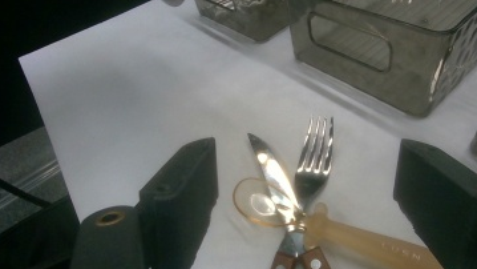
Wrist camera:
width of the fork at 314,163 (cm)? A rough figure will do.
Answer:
2 cm
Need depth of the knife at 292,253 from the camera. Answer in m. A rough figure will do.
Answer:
0.17 m
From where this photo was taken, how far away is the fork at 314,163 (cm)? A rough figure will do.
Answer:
22 cm
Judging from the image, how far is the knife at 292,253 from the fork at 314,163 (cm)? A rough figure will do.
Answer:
7 cm
